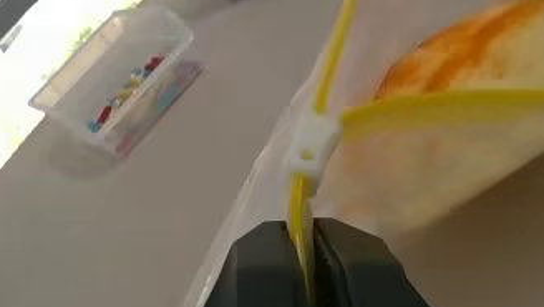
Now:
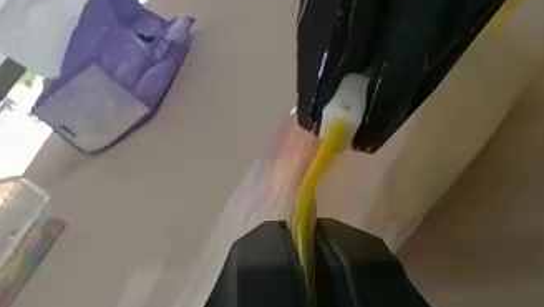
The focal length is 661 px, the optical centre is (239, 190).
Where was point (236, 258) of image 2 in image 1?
on the gripper
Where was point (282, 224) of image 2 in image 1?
on the gripper
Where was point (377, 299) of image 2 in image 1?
on the gripper
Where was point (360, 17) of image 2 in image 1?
moved
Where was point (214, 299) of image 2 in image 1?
on the gripper
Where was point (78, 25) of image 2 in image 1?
out of view
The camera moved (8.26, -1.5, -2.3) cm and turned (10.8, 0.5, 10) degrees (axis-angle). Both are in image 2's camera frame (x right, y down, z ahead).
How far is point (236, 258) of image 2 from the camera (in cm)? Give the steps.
Same point in image 1: it moves with the camera, so can't triangulate
Estimated depth ≈ 8.1 cm
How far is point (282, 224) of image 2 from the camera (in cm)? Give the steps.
Same point in image 1: it moves with the camera, so can't triangulate
Estimated depth ≈ 9.2 cm
